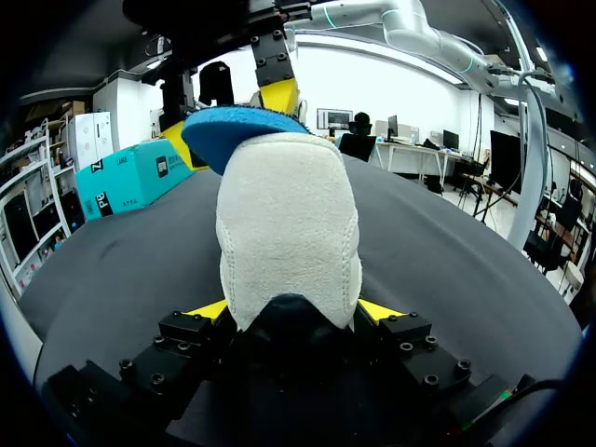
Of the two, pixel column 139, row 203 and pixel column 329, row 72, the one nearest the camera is pixel column 139, row 203.
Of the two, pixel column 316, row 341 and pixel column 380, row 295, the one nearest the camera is pixel column 316, row 341.
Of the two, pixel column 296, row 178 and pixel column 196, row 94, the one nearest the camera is pixel column 296, row 178.
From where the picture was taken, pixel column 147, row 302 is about 13.6cm away.
